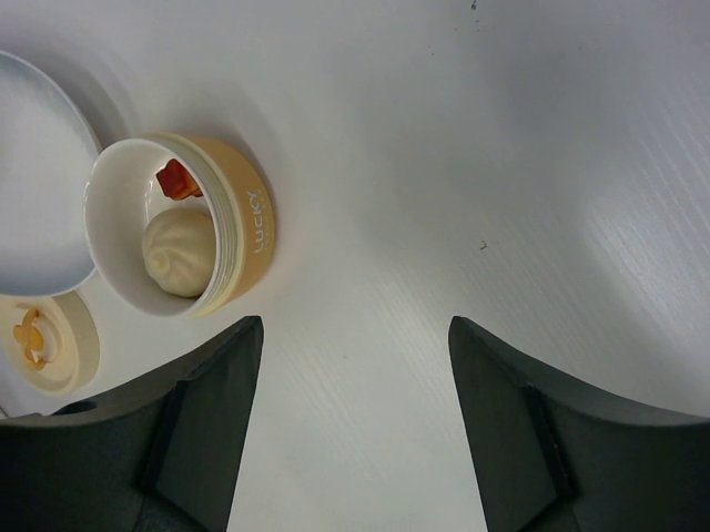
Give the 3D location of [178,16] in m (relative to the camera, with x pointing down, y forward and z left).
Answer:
(-0.163, 0.275, 0.116)

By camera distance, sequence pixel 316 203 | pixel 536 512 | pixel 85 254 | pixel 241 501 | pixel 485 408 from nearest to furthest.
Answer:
1. pixel 536 512
2. pixel 485 408
3. pixel 316 203
4. pixel 85 254
5. pixel 241 501

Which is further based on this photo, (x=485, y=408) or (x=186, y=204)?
(x=186, y=204)

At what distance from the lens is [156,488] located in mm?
74

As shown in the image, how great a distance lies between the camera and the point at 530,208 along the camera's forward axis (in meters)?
0.23

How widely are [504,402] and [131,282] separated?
0.26m

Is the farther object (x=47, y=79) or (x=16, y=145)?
(x=16, y=145)

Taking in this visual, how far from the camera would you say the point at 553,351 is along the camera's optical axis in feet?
0.78

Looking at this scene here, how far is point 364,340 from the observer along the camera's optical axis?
282 millimetres

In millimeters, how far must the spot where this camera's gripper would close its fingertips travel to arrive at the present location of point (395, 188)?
122

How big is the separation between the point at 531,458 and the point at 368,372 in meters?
0.21

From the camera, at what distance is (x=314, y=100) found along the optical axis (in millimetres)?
255

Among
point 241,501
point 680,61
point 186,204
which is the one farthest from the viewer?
point 241,501

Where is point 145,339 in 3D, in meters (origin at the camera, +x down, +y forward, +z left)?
(0.058, 0.361, 0.178)

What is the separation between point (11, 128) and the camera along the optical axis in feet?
1.16

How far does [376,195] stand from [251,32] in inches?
4.92

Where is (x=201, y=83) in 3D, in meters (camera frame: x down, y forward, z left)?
(-0.122, 0.281, 0.103)

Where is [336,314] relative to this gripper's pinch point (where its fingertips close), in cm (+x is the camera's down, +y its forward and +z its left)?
(0.9, 13.6, 1.3)

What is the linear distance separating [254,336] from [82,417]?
0.08 meters

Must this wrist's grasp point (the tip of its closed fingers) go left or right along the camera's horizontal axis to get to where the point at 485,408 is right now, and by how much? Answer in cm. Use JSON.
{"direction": "right", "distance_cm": 3.4}

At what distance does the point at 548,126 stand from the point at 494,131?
1.02 inches

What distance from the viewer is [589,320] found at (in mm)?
227

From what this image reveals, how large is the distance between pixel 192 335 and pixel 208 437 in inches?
10.24

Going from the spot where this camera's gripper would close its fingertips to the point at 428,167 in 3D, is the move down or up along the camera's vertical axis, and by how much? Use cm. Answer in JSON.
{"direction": "up", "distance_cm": 7.6}

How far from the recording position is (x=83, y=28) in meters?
0.31

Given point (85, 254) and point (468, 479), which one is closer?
point (468, 479)

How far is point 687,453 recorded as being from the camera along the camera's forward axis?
0.05 meters
